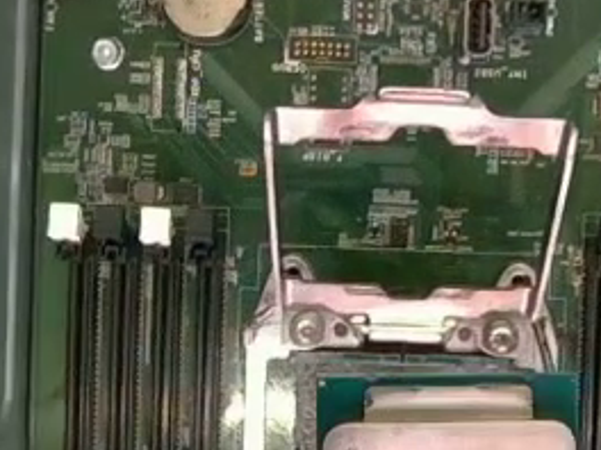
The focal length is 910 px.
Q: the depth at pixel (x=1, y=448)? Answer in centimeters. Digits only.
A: 22.3
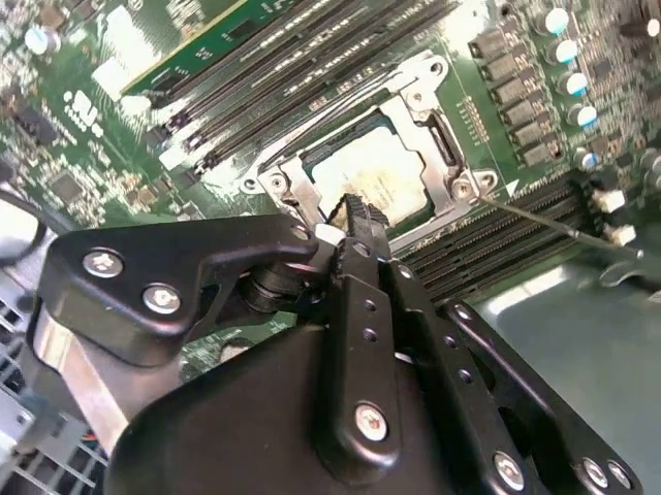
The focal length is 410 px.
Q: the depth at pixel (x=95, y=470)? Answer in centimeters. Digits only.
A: 22.4
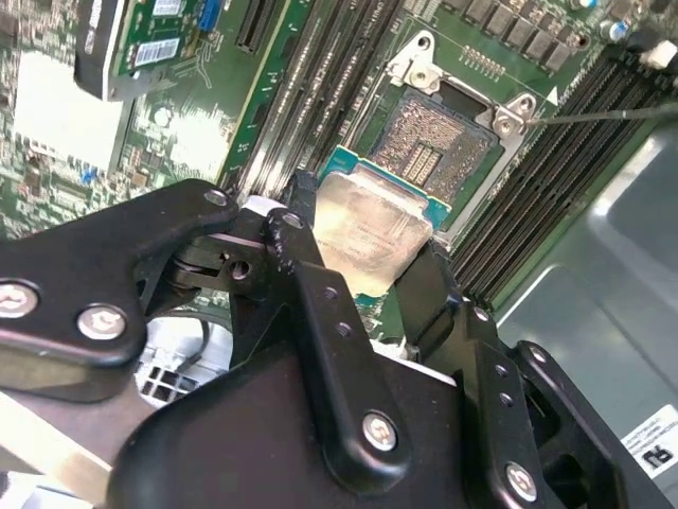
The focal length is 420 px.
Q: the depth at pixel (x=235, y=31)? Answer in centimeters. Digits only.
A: 18.0
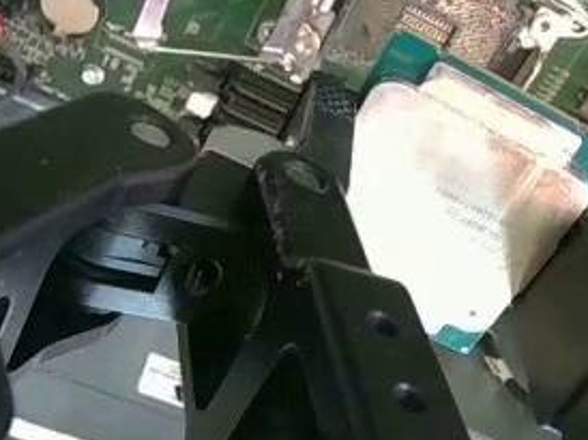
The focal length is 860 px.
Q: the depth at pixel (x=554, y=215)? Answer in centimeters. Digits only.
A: 14.2
